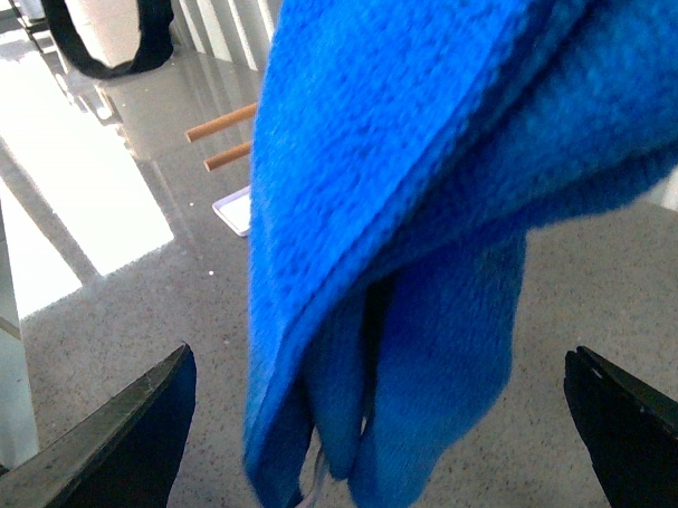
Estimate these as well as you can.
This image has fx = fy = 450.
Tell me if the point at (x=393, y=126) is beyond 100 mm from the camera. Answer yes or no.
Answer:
No.
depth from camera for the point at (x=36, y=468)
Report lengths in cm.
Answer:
About 6.3 cm.
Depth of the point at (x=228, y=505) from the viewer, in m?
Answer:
About 0.338 m.
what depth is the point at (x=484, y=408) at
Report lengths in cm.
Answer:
About 10.0 cm.
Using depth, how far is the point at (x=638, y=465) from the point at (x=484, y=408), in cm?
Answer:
About 3.0 cm.
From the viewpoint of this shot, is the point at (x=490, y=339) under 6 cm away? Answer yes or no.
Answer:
No.
